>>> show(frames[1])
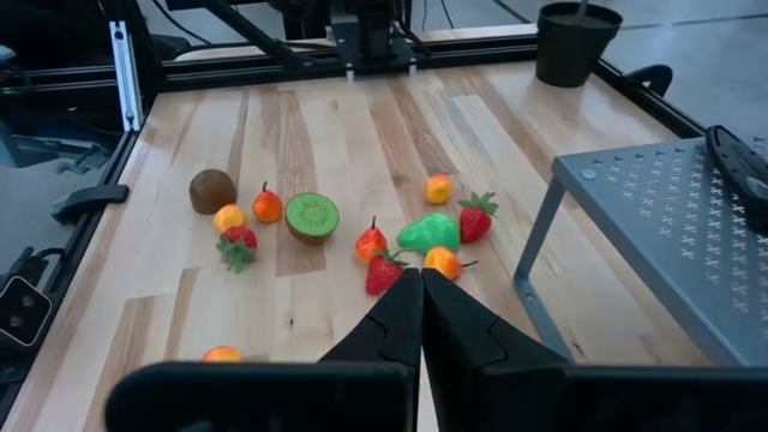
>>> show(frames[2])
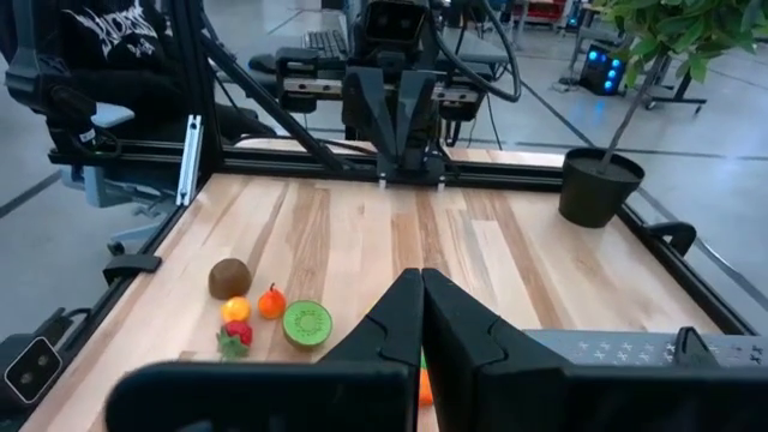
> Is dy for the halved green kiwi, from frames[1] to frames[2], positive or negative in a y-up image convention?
Negative
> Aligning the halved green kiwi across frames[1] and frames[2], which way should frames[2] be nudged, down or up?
Up
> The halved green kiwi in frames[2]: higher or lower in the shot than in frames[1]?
Lower
